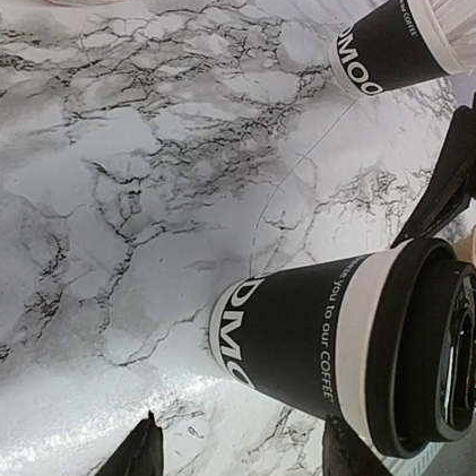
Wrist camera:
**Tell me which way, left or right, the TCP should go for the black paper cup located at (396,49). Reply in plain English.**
From what I can see, right.

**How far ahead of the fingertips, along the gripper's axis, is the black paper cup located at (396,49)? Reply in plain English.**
23.1 centimeters forward.

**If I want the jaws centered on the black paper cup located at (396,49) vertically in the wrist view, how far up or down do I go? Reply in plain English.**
11.4 centimeters up.

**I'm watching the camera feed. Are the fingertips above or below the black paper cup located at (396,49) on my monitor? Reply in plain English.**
The fingertips appear below the black paper cup located at (396,49) in the image.

